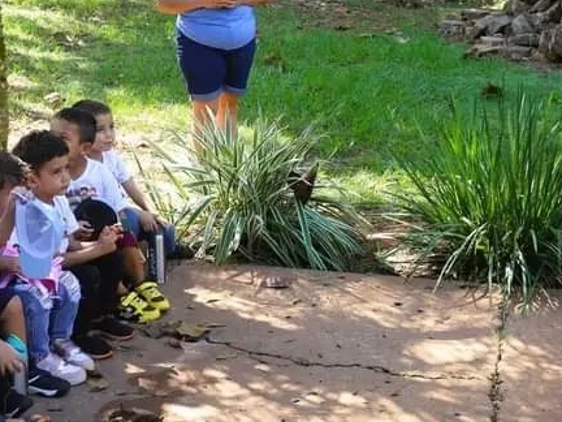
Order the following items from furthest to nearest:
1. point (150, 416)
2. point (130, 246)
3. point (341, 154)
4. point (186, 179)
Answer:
1. point (341, 154)
2. point (186, 179)
3. point (130, 246)
4. point (150, 416)

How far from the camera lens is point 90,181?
4.61m

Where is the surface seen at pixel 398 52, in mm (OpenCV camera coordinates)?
(1151, -1545, 11101)

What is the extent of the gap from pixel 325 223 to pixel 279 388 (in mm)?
1635

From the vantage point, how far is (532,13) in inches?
497

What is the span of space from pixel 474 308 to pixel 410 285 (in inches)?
15.1

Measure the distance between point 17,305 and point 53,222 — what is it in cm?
31

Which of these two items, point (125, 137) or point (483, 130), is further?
point (125, 137)

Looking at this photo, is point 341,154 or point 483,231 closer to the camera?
point 483,231

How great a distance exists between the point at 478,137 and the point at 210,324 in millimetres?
1623

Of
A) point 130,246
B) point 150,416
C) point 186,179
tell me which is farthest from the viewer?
point 186,179

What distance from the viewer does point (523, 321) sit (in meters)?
4.61

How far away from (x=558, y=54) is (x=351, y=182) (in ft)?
17.2

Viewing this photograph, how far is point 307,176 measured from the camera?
558cm

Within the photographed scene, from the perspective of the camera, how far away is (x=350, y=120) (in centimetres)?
832

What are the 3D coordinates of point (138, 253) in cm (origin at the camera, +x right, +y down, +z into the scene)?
(-57, 17, 472)

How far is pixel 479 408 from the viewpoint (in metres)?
3.84

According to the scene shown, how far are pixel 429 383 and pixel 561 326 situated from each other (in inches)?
31.2

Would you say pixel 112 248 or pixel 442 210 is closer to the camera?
pixel 112 248

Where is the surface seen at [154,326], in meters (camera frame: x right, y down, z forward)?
(-0.49, 0.45, 4.56)

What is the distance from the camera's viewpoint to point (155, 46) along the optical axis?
1125 centimetres

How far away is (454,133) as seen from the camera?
5.44 m

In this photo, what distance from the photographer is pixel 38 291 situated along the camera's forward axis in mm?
3928
